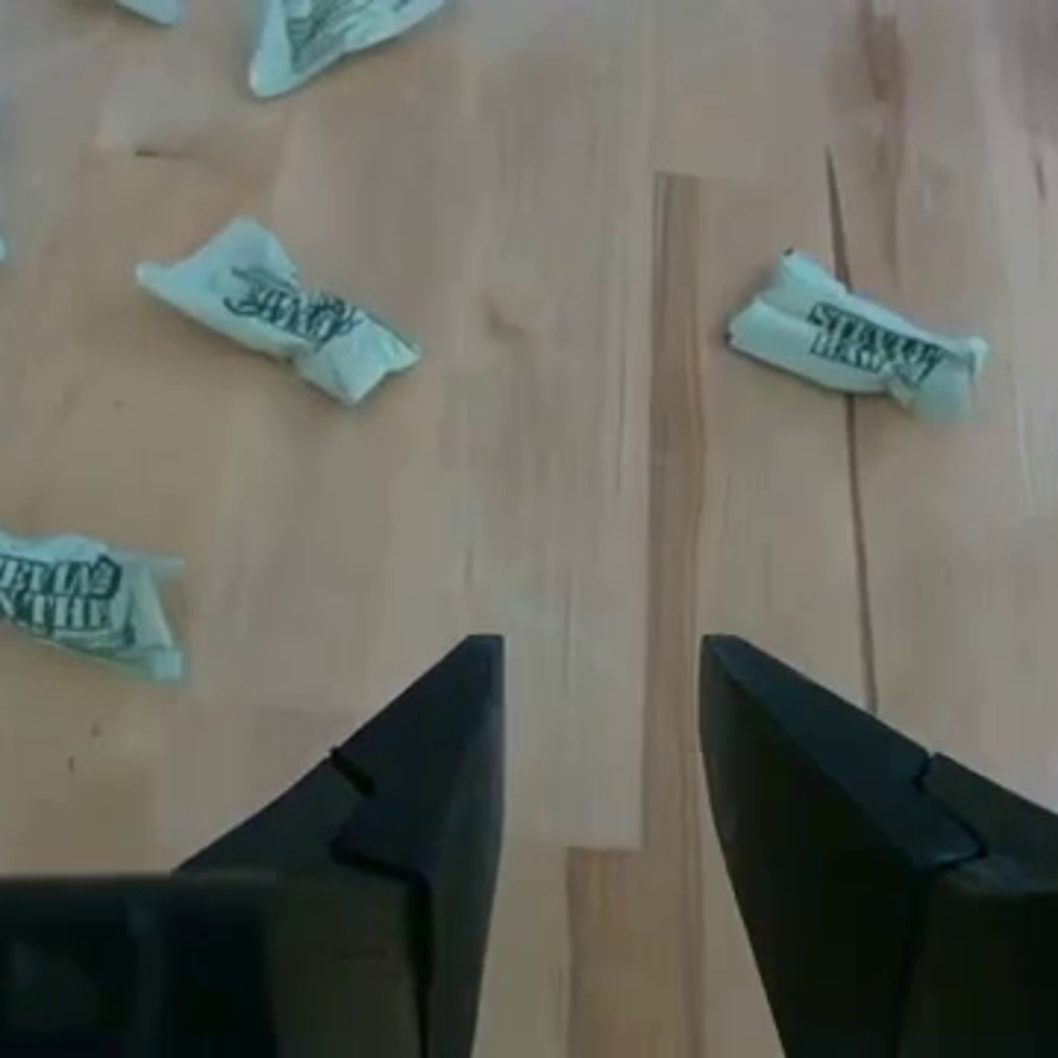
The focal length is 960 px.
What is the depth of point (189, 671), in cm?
17.5
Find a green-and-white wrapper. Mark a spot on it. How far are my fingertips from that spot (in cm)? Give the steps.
Where the fingertips would meet: pixel (625, 686), depth ≈ 10.9 cm
Green-and-white wrapper: pixel (63, 586), depth ≈ 16.8 cm
Forward = object depth − fingertip depth = 16.8 − 10.9 = 5.9 cm
Right of the fingertips ≈ -9.3 cm
Down from the fingertips ≈ -0.7 cm
Distance = √(forward² + right² + down²) = √(5.9² + (-9.3)² + (-0.7)²) = 11.0 cm
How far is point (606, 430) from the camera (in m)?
0.20
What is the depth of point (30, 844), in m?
0.16
